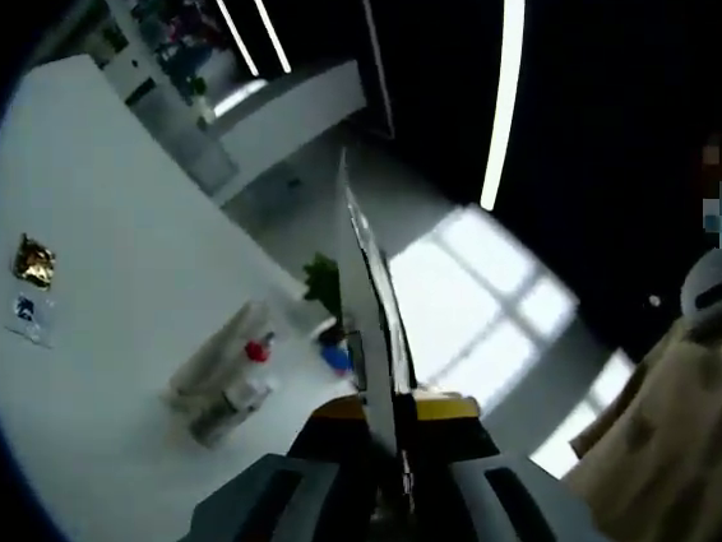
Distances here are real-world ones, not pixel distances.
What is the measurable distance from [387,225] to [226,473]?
2721 mm

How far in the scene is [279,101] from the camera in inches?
85.09

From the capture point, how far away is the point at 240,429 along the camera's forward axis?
0.315 meters

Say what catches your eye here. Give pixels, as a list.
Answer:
- bottles (237,379)
- white bench (117,282)
- small gold packet (36,260)

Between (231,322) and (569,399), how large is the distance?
279.5 centimetres

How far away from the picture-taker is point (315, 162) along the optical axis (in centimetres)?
328.5

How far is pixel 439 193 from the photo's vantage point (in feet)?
9.493

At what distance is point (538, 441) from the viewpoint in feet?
5.484

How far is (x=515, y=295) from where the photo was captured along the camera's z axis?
7.489 feet

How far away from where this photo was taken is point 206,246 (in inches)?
27.26

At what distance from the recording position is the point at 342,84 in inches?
94.16

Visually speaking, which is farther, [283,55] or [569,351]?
[283,55]

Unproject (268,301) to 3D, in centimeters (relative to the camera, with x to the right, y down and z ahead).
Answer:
(-32.3, 10.5, 90.1)

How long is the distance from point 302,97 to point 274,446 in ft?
9.255

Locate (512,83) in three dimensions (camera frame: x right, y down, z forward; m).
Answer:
(0.997, -1.305, 1.306)

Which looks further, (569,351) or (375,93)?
(375,93)

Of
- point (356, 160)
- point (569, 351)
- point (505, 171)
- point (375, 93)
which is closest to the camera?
point (569, 351)

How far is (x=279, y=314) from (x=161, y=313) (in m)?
0.600
